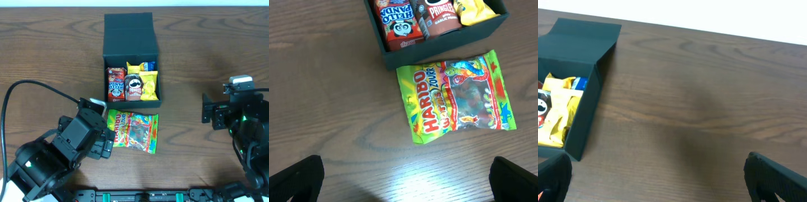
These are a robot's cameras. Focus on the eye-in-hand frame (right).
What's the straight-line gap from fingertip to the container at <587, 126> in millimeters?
The distance from the fingertips to the container at <587, 126> is 309 millimetres.
